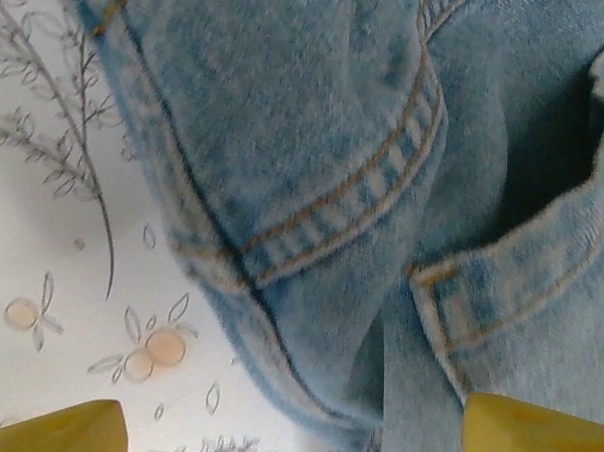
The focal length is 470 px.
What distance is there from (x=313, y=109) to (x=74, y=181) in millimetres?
71

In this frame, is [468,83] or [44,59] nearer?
[44,59]

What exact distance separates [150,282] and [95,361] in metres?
0.029

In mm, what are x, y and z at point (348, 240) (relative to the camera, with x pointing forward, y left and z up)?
(122, -12, -4)

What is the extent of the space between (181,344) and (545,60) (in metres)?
0.150

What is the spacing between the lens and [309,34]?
11.7cm

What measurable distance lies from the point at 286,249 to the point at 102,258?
0.057m

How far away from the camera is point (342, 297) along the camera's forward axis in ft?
0.405

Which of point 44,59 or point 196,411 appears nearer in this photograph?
point 44,59

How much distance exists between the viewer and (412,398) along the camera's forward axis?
13.3 centimetres

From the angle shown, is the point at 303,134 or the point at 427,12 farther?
the point at 427,12

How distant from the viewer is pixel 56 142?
128 millimetres

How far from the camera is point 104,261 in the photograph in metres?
0.135

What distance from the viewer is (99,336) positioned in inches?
5.39

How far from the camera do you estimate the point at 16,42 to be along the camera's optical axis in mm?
122

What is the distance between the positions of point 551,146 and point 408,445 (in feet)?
0.354

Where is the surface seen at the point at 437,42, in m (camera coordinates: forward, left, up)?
(0.143, -0.040, 0.055)

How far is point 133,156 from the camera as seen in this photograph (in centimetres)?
13.6

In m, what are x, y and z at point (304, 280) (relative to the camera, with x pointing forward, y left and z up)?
(0.121, -0.001, -0.014)

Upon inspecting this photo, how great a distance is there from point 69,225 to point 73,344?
0.118 ft

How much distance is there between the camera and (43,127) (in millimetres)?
127
